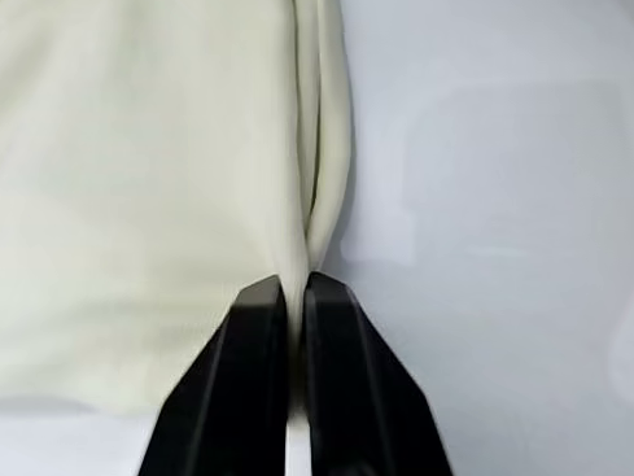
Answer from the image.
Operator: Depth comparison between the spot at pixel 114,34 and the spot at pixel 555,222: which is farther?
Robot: The spot at pixel 114,34
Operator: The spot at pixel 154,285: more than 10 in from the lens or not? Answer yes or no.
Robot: No
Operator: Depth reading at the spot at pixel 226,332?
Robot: Approximately 3 in
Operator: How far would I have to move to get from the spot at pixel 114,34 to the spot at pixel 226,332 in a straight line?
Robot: Approximately 5 in
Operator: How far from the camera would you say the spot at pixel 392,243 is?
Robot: Approximately 4 in
